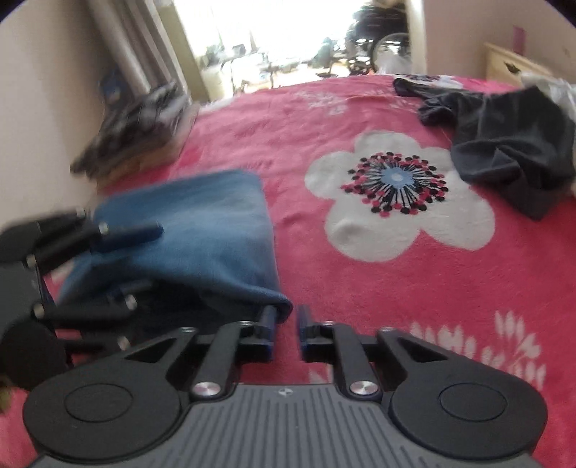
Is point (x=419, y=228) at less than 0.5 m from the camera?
yes
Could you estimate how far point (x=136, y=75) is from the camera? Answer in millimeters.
1069 mm
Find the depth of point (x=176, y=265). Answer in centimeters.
17.2 cm
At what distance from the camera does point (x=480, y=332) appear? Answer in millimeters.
166 mm
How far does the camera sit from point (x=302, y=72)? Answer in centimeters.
234.2 cm
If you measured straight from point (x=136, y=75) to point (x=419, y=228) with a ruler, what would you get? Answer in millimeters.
1565 mm
